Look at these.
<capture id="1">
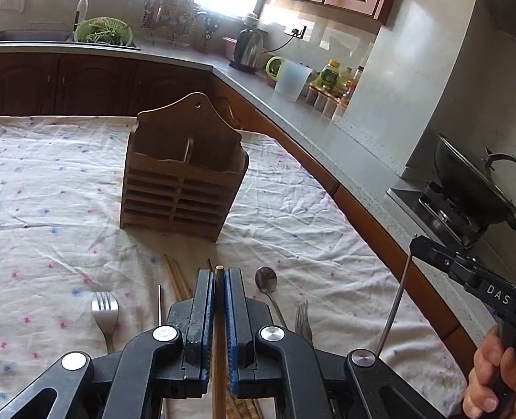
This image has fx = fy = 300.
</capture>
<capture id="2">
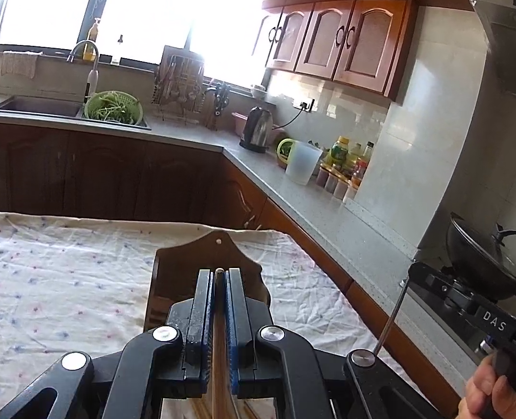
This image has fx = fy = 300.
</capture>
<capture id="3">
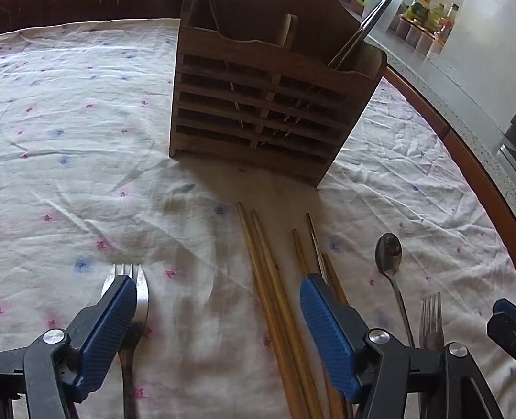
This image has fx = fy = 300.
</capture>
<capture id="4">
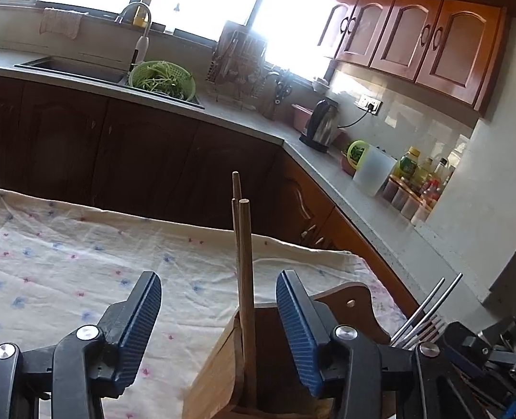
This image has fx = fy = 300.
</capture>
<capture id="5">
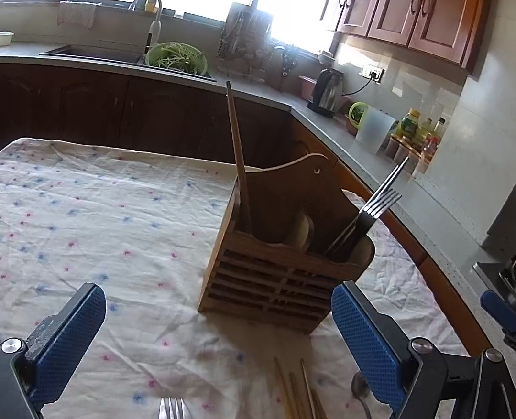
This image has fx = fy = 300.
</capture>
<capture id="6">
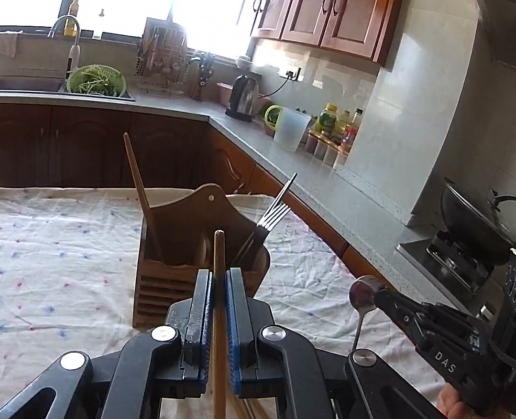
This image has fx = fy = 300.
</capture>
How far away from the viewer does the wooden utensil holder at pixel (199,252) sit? 338 millimetres
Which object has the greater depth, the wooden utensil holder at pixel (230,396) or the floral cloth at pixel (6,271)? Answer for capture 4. the floral cloth
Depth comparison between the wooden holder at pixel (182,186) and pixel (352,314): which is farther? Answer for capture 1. pixel (352,314)
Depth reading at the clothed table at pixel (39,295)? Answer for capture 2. 348 millimetres
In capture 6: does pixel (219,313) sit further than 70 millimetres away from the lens yes
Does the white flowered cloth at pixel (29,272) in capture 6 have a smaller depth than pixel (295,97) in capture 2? yes
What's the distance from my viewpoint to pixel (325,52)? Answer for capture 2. 1219 millimetres
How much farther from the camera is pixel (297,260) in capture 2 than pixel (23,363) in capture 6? 522 millimetres
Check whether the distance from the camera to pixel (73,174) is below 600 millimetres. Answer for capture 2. no
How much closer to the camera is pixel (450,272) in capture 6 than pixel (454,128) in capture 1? 170 millimetres
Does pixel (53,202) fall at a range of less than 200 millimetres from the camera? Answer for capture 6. no
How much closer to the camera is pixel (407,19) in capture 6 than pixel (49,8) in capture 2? 363 millimetres
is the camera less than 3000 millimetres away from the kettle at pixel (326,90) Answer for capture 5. yes
